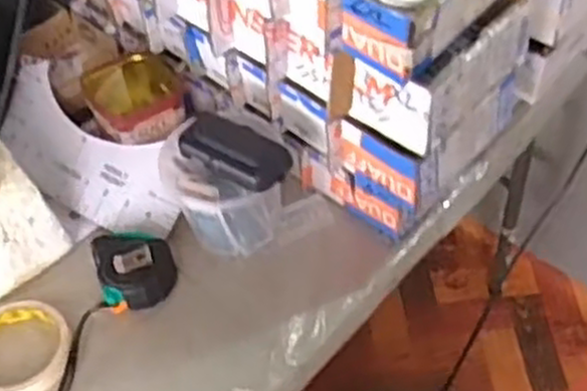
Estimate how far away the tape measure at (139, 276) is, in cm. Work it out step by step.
Opposite edges: (96, 271), (177, 271)
Physical size ≈ 7.7 cm
Size in the image = 177 - 96 = 81 px
Focal length ≈ 780 px
Depth = focal length * physical size / size in the image = 780 * 7.7 / 81 = 74.1 cm
